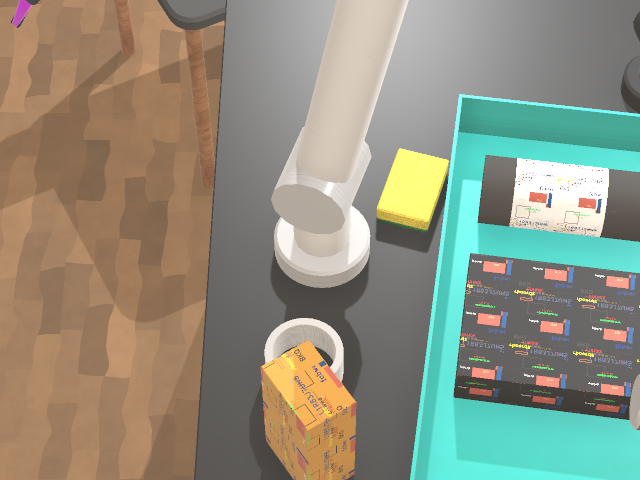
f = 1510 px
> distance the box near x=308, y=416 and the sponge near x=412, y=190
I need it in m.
Straight line: 0.46 metres.
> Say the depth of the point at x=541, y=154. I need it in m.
The camera is 2.02 metres from the point at x=541, y=154.
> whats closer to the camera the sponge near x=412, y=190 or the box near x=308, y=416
The box is the nearer one.
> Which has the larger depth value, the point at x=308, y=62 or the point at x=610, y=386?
The point at x=308, y=62.
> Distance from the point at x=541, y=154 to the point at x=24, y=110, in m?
roughly 1.30 metres
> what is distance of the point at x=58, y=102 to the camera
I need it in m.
The point at x=58, y=102 sits about 2.98 metres away.
